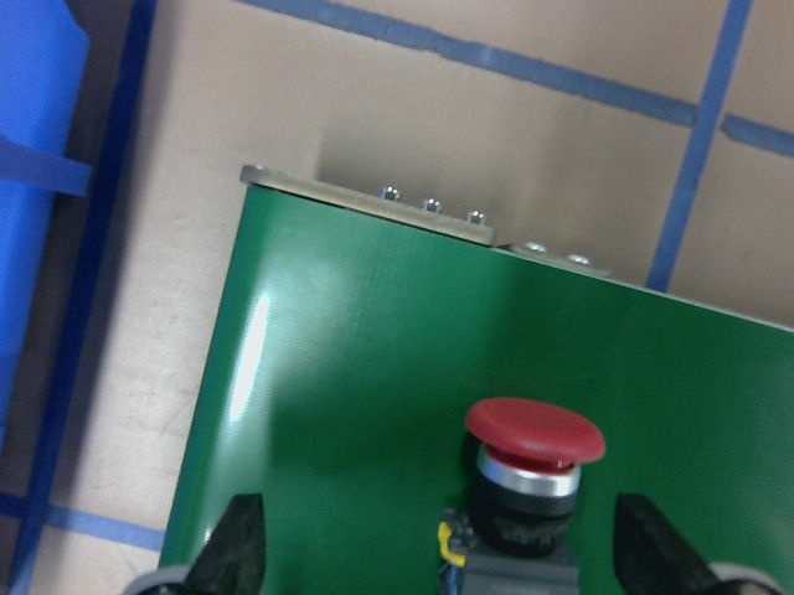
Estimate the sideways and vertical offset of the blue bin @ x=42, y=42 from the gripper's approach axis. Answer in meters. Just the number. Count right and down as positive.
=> [-0.138, -0.143]
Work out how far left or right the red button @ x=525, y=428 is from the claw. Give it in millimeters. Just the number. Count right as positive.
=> 24
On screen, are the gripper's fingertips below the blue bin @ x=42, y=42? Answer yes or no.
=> Yes.
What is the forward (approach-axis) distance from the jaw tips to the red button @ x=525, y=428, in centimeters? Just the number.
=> 1.0
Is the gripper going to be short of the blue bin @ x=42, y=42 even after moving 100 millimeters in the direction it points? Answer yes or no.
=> No.
